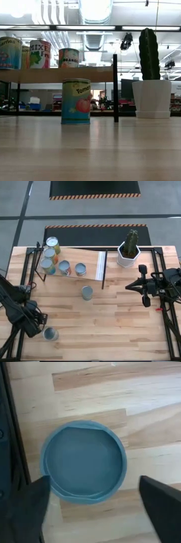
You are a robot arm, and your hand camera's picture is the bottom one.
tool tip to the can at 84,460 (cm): 2.3
